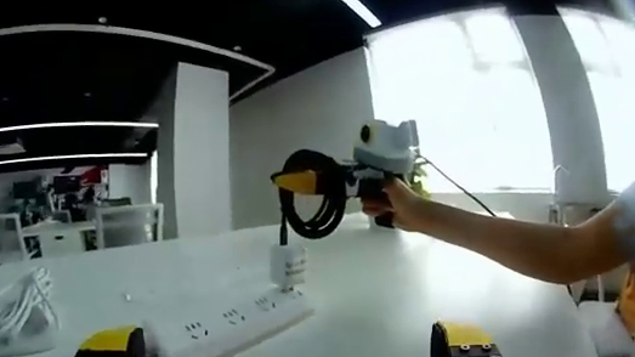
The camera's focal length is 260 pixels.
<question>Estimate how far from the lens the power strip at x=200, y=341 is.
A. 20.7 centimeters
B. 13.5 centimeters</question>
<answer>A</answer>
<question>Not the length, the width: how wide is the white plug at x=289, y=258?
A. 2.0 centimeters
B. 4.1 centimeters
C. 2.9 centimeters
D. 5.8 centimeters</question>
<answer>B</answer>
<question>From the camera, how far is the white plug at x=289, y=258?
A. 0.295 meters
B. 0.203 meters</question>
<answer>A</answer>
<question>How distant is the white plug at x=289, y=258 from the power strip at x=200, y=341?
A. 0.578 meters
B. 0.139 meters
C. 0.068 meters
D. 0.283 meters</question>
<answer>B</answer>
